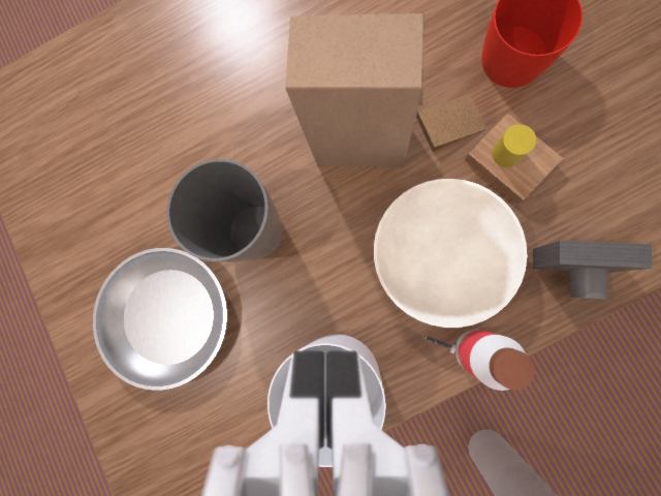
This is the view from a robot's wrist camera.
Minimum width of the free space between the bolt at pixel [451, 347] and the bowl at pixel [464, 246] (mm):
30
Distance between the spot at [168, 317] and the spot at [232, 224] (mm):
124
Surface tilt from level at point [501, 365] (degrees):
1
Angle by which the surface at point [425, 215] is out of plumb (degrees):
51
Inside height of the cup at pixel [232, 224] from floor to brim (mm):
115
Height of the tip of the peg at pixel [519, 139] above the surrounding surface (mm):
38
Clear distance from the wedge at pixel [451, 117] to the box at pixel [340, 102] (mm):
13
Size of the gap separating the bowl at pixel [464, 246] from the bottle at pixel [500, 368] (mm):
10
